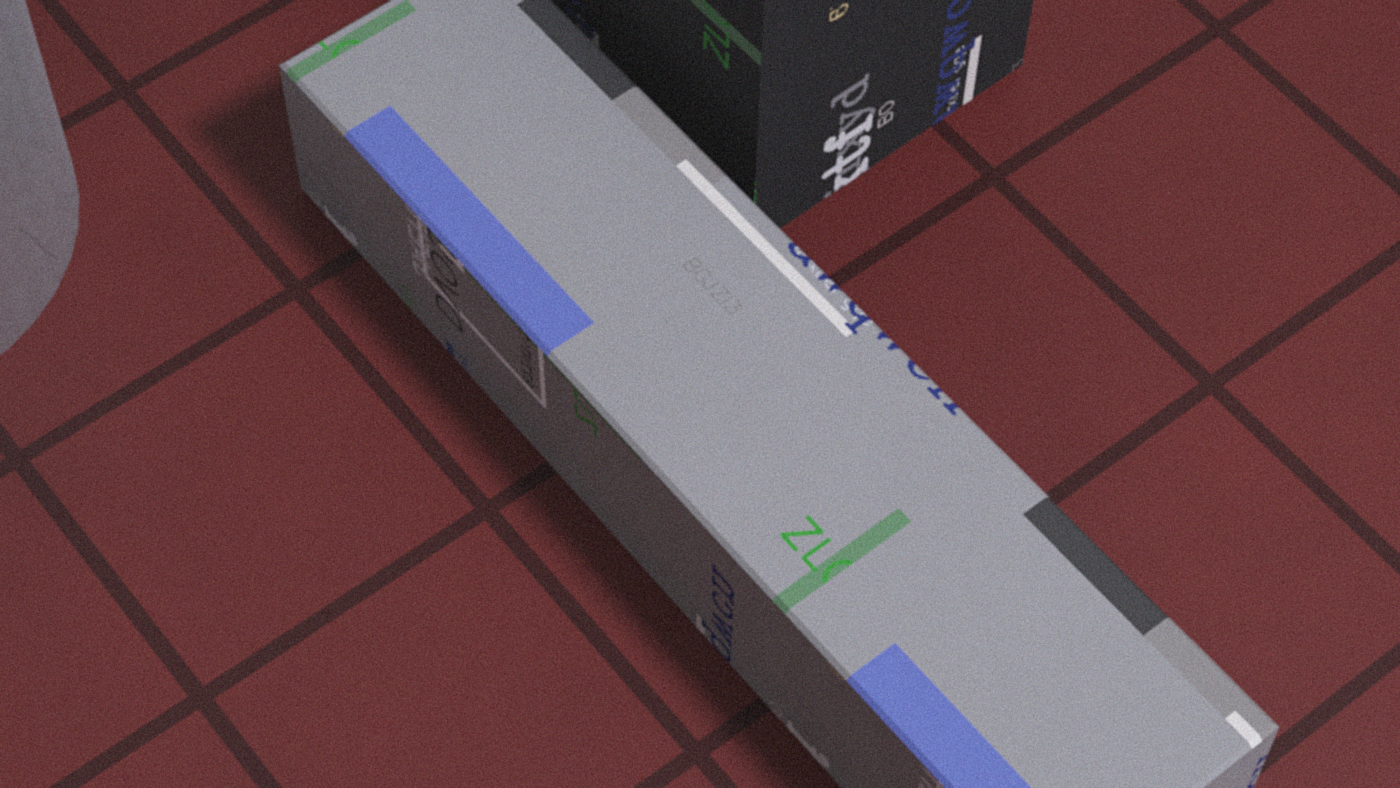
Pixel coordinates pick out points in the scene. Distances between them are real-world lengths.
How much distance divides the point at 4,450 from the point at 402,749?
8.8cm

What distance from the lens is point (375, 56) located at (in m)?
0.471

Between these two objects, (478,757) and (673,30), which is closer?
(478,757)

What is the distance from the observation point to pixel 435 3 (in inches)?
18.79

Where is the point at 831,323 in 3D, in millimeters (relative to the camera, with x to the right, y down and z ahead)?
(21, -11, 443)

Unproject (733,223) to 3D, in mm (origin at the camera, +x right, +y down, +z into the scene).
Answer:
(5, -27, 453)

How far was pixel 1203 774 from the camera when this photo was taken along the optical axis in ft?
1.319

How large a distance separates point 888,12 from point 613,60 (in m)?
0.055

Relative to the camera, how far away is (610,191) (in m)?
0.456

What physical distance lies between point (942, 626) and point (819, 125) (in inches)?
4.10

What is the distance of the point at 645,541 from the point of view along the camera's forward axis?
0.451m

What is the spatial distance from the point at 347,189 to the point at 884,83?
0.094m

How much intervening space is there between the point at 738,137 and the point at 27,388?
0.128 meters

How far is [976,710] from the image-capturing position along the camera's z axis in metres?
0.407

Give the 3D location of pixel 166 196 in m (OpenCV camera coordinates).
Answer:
(-0.095, -0.035, 0.499)

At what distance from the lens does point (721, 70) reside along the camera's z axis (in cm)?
46.4

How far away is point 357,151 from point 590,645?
0.090 m

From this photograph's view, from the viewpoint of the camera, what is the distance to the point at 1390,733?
44.5 cm

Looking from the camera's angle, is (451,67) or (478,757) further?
(451,67)

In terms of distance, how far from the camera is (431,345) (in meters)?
0.483
